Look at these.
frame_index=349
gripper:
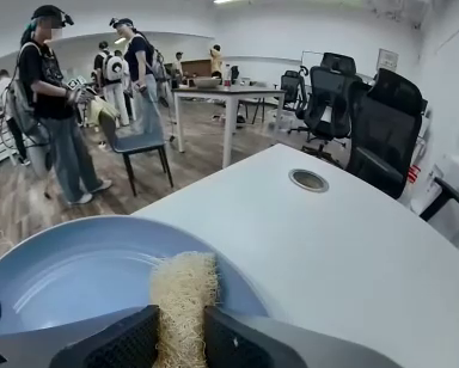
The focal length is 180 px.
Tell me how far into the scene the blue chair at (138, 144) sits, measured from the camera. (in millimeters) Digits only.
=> 1290
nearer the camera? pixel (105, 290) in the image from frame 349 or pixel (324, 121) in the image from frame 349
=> pixel (105, 290) in the image from frame 349
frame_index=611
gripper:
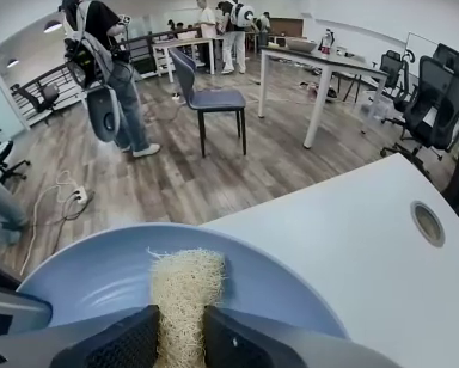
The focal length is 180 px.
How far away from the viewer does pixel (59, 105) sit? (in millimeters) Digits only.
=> 2817
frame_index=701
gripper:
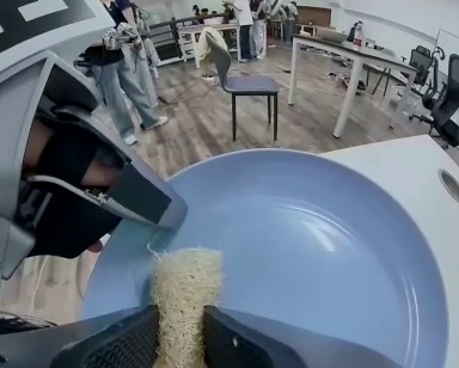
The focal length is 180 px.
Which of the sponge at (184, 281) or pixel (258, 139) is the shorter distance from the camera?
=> sponge at (184, 281)
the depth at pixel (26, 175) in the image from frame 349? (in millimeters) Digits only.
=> 1622
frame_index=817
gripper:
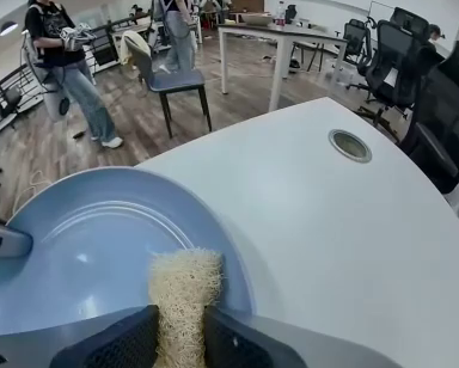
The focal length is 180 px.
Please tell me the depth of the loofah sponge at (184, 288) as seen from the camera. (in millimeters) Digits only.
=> 90
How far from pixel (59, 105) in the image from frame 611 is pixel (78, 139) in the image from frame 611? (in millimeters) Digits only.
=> 2207
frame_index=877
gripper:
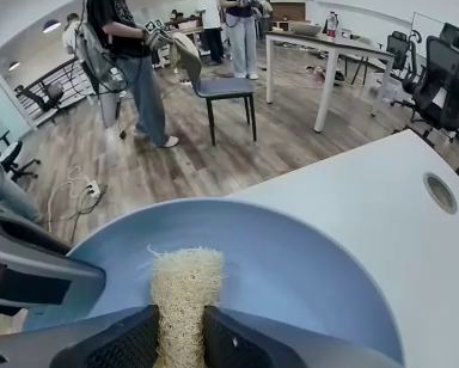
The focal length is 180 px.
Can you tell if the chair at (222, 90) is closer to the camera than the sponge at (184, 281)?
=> no
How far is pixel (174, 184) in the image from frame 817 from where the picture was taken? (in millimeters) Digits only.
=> 134
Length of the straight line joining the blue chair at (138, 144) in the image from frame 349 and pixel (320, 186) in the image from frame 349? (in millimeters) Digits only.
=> 1345
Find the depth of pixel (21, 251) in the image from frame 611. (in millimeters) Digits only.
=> 754
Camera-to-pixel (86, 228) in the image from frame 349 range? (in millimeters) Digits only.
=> 124
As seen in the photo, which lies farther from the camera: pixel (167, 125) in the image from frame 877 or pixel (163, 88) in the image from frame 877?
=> pixel (163, 88) in the image from frame 877
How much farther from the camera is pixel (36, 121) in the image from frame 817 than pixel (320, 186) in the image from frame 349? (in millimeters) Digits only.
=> 1754
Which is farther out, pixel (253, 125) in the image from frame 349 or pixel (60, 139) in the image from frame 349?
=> pixel (253, 125) in the image from frame 349
